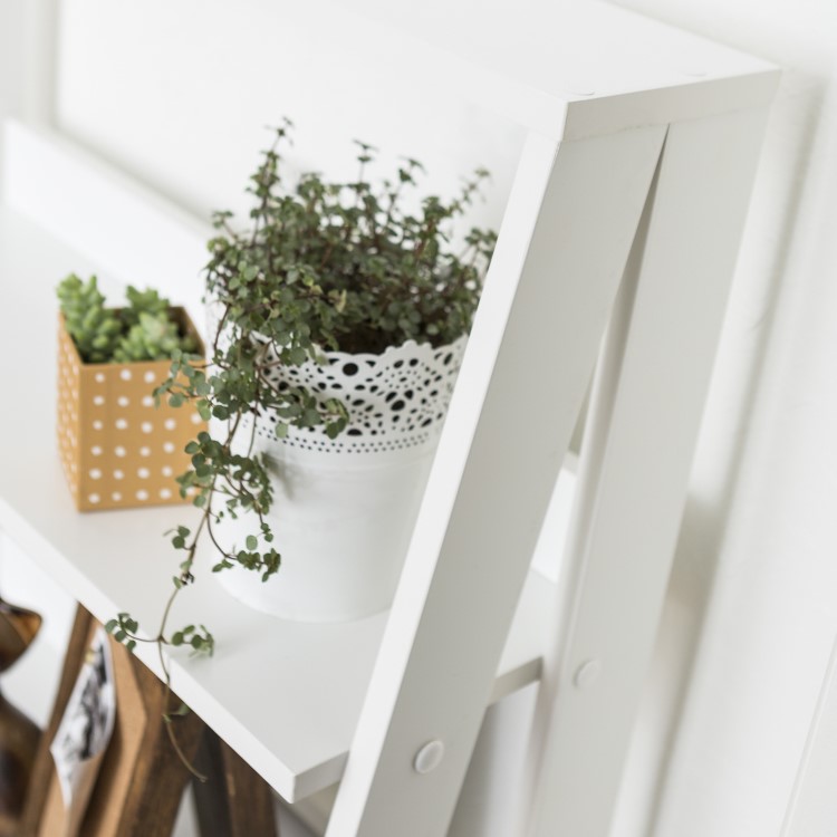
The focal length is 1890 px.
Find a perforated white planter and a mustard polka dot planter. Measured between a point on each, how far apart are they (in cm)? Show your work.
Perforated white planter: pixel (348, 484), depth ≈ 89.9 cm
Mustard polka dot planter: pixel (119, 431), depth ≈ 98.7 cm
Difference in the image plane ≈ 12.5 cm
Depth difference = 98.7 − 89.9 = 8.8 cm
Total distance = √(difference in the image plane² + depth difference²) = √(12.5² + 8.8²) = 15.3 cm
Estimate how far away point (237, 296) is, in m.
0.878
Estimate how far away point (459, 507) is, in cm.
81.6
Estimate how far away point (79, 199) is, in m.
1.305
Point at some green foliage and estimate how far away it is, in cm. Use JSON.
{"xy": [291, 321], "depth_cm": 85.8}
